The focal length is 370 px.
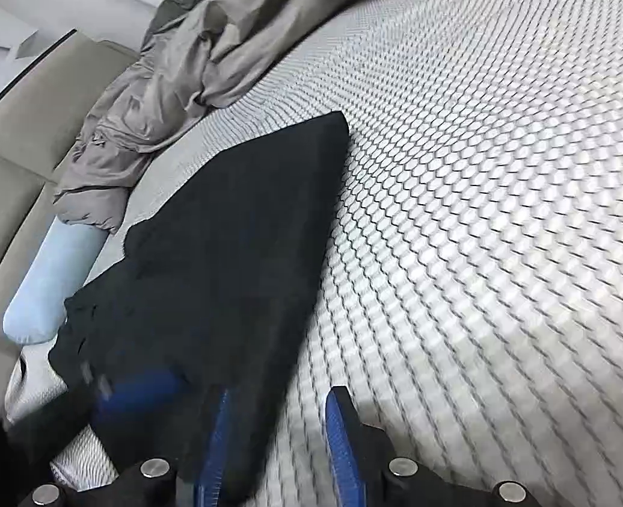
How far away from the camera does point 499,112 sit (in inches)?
7.56

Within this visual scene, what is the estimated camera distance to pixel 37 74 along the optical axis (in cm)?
140.1

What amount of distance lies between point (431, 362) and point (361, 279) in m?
0.07

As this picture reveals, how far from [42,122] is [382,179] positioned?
1.82 m

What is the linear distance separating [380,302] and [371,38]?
0.37 m

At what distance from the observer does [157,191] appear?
2.375 feet

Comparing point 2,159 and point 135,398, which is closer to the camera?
point 135,398

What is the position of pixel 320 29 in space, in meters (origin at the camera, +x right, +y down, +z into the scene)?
(0.029, -0.423, 0.599)

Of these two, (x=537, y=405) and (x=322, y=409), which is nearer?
(x=537, y=405)

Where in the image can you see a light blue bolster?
(49, 284)

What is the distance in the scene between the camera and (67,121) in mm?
1440

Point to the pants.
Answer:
[235, 277]

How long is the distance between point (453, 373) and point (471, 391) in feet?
0.04

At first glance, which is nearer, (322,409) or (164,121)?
(322,409)

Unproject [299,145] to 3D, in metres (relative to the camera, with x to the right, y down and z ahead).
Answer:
(-0.008, -0.086, 0.285)

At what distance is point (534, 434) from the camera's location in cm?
9.8

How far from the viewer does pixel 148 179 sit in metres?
0.90

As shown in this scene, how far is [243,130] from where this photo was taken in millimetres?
537

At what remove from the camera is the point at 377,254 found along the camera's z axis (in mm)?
202
